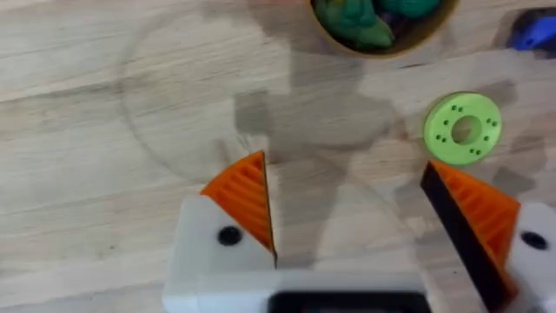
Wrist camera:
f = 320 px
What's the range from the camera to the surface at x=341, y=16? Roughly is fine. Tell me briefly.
I'd say 11 inches.
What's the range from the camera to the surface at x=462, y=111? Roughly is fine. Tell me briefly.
I'd say 15 inches.
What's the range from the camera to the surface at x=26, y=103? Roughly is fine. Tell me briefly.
I'd say 15 inches.
